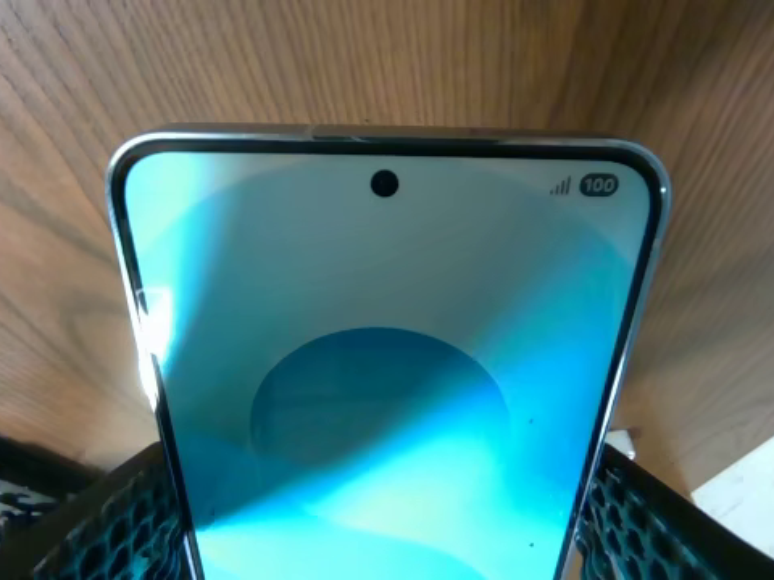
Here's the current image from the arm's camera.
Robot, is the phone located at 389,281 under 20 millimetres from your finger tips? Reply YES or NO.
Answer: NO.
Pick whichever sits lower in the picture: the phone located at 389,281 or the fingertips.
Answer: The fingertips.
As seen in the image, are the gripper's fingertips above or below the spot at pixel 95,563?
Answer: Above.
